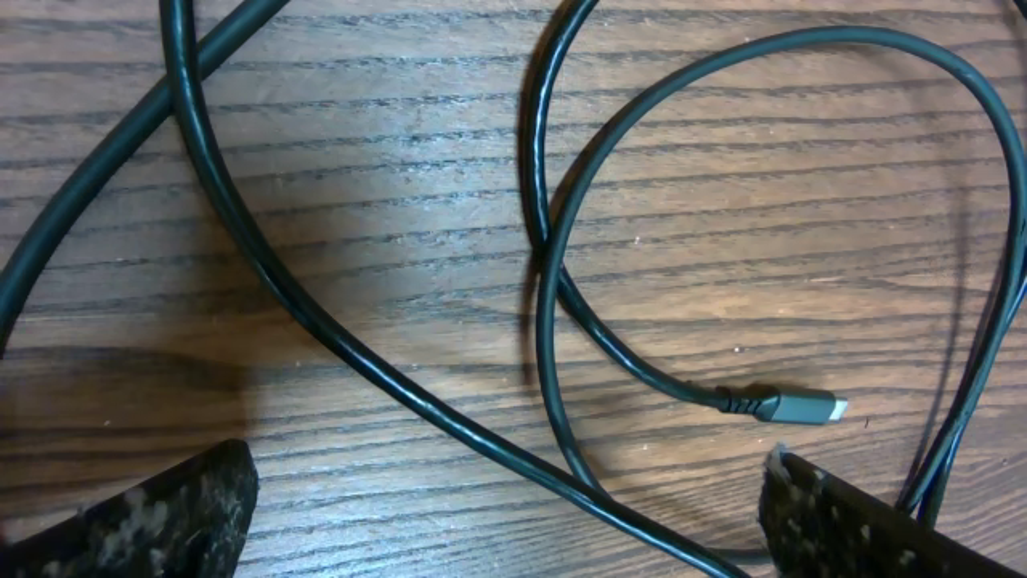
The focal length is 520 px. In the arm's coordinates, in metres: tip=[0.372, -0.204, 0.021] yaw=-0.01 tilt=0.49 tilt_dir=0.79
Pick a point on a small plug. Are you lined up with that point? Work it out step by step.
Small plug: pixel (782, 403)
Where the gripper would land: (483, 439)
Offset right in the image ≈ 0.088 m
Offset up in the image ≈ -0.003 m
Image right, in the arm's axes = (cos(yaw), sin(yaw)) = (cos(-0.01), sin(-0.01)) = (1.000, -0.010)
Image up, in the arm's axes = (-sin(yaw), cos(yaw)) = (0.010, 1.000)
Move = offset right × image right + offset up × image up = 0.088 × (1.000, -0.010) + (-0.003) × (0.010, 1.000) = (0.088, -0.004) m
Target = tip + move = (0.372, -0.204) + (0.088, -0.004) = (0.460, -0.208) m
Distance to move = √(0.088² + (-0.004)²) = 0.088 m
Lined up (within 0.02 m)? 0.088 ≥ 0.02, so no
